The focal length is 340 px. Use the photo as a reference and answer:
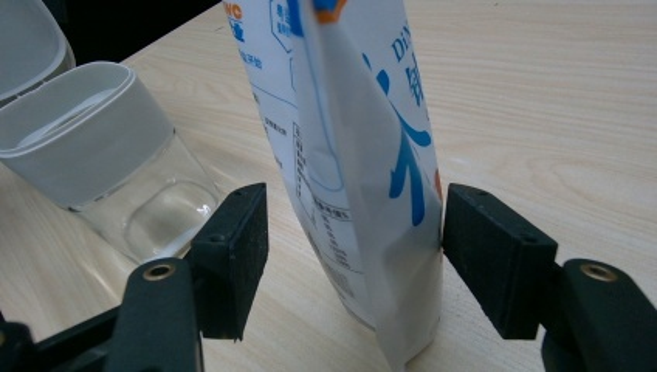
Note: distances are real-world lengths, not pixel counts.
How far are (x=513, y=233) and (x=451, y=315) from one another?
0.329ft

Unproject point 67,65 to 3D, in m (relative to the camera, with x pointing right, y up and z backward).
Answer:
(-0.162, 0.075, -0.208)

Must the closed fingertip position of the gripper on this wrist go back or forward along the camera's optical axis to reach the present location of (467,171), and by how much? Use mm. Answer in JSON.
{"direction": "forward", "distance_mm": 98}

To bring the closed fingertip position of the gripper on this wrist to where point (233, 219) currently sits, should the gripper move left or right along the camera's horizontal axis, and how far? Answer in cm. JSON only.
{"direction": "left", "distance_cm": 3.1}

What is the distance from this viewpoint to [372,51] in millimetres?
79

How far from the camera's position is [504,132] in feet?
0.74

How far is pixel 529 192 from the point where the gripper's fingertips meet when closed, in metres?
0.13

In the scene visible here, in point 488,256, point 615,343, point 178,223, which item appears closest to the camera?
point 615,343

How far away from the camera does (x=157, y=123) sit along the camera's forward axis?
182 millimetres

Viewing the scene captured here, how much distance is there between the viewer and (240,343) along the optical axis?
17.0cm

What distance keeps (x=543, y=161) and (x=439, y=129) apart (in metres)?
0.07

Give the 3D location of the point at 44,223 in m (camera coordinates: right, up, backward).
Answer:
(-0.237, -0.032, -0.279)

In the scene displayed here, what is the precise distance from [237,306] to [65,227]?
274 mm

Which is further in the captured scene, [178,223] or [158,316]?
[178,223]

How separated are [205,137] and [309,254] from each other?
17.6cm

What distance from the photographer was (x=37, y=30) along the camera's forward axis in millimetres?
196

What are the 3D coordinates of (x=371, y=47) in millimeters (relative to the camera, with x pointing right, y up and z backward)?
(10, 32, -79)

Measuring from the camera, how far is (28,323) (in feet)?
0.69

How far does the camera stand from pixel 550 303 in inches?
2.70

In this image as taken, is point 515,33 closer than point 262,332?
No

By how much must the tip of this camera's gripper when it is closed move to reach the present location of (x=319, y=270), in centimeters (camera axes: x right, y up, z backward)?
(-1.3, -4.1, -7.5)

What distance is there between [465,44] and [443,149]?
5.73 inches

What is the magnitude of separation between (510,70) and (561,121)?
72 millimetres

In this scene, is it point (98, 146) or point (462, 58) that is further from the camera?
point (462, 58)

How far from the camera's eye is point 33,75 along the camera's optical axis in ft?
0.66

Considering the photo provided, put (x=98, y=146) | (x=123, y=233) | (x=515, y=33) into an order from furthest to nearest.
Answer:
(x=515, y=33) → (x=123, y=233) → (x=98, y=146)

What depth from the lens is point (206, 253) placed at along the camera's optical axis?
0.07 meters
